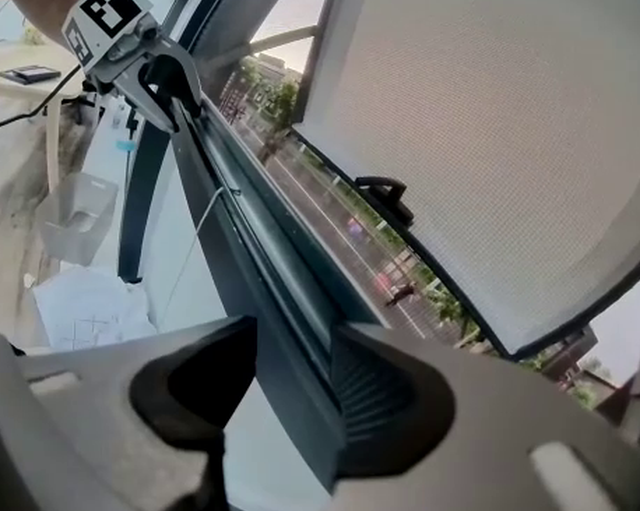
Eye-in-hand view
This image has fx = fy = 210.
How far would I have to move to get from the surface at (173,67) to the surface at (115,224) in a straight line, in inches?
40.0 in
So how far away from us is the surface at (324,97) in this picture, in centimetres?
47.1 cm
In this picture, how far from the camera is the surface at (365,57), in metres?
0.349 m
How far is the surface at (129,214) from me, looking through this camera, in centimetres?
52.0 cm
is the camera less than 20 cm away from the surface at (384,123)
Nope
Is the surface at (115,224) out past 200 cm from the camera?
Nope
